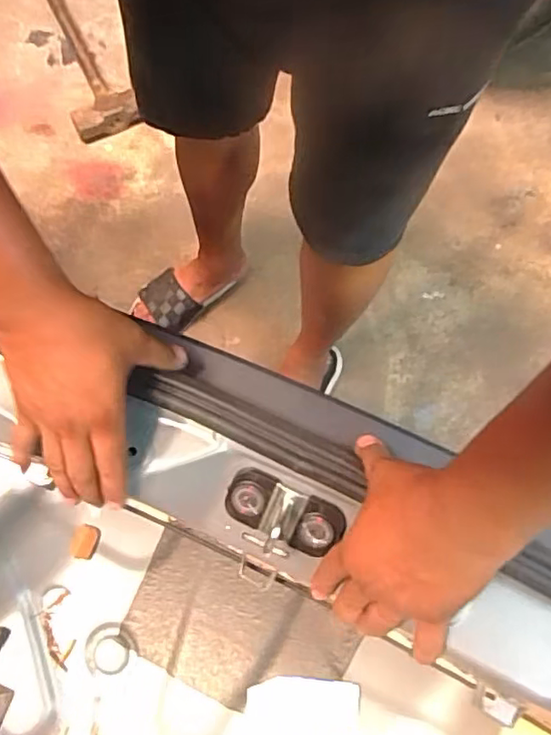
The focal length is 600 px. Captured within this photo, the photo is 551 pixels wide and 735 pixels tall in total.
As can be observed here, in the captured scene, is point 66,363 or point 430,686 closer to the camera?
point 66,363

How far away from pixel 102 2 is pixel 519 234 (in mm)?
1086

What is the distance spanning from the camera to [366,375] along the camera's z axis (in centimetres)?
120.9

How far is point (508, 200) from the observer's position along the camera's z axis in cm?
133.2

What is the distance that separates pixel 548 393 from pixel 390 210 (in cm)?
39.7

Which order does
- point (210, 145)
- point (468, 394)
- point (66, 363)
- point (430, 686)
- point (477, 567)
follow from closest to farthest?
point (477, 567) → point (66, 363) → point (430, 686) → point (210, 145) → point (468, 394)

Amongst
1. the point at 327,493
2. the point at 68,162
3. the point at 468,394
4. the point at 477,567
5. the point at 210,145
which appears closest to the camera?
the point at 477,567

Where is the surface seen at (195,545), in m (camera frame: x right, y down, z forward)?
(-0.088, 0.194, 0.634)

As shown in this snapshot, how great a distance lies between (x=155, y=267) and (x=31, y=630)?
800 mm

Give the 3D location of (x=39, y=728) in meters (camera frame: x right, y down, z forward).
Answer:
(-0.245, 0.376, 0.579)

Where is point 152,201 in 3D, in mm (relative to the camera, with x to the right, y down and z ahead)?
(-270, -357, 1308)

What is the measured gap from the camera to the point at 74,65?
1.40 m

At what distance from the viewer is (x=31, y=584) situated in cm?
62.6

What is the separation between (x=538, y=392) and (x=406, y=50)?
1.195 feet

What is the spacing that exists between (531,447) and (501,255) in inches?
40.43

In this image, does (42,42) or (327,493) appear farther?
(42,42)

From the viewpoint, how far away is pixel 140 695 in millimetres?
604

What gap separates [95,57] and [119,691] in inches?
52.91

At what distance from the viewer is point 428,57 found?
0.56 metres

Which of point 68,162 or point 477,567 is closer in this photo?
point 477,567

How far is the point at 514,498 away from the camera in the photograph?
352 mm

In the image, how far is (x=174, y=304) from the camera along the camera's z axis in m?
1.16

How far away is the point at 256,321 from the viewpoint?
1234mm
